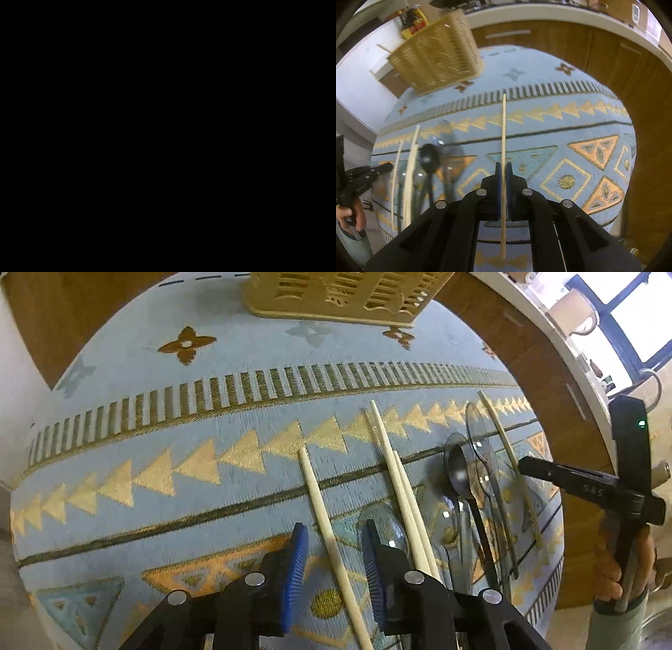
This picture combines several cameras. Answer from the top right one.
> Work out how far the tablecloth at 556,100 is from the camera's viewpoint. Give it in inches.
6.9 in.
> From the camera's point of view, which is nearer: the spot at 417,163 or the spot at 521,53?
The spot at 417,163.
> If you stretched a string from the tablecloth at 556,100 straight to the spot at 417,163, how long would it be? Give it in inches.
9.8 in.
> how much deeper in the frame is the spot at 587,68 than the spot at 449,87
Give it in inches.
5.2 in.
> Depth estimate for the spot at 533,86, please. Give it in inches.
7.7 in.
